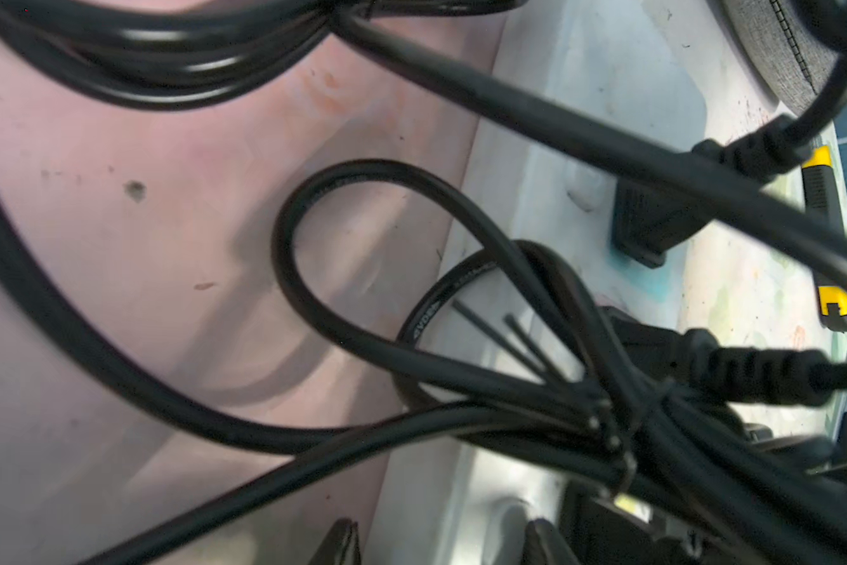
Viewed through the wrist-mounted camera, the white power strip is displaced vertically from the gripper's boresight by 9 centimeters up.
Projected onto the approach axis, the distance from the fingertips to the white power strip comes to 6 centimeters.
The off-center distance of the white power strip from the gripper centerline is 4 centimeters to the right.
